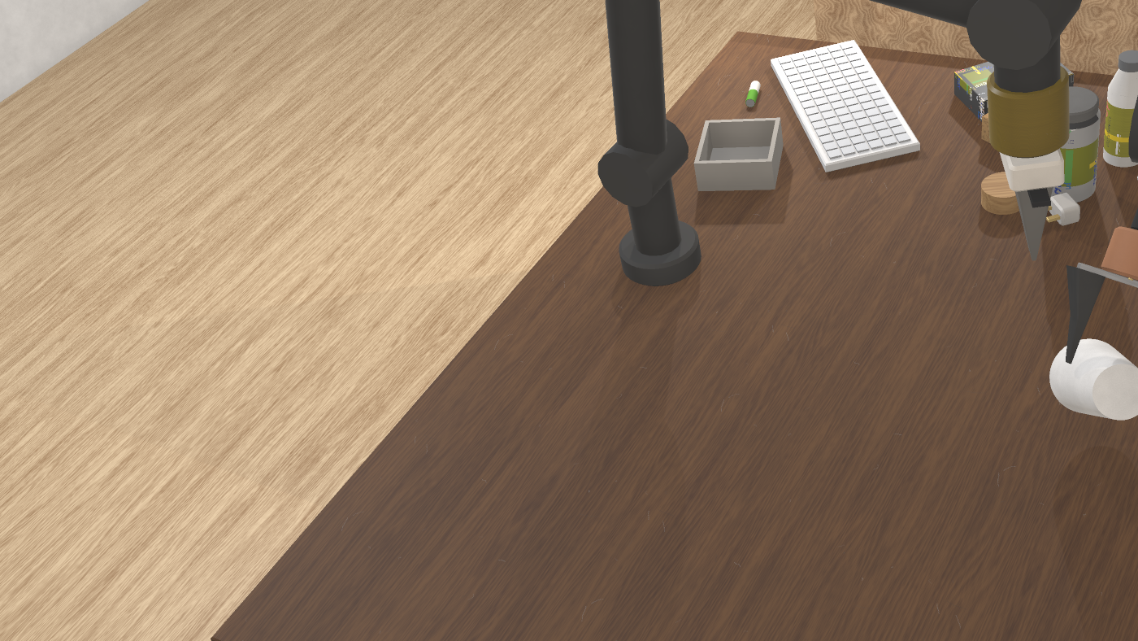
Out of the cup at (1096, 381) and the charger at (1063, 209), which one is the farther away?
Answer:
The charger.
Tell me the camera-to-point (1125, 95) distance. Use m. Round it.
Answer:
Roughly 1.7 m.
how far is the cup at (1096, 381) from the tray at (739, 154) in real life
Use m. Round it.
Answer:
Roughly 0.7 m.
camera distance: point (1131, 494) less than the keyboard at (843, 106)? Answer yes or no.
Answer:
Yes.
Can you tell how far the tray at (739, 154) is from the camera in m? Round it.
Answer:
Roughly 1.9 m.
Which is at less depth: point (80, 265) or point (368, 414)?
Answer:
Point (368, 414).
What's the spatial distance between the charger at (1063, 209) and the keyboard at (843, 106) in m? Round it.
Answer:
Roughly 0.4 m.
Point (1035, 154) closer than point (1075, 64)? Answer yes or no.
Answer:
Yes.
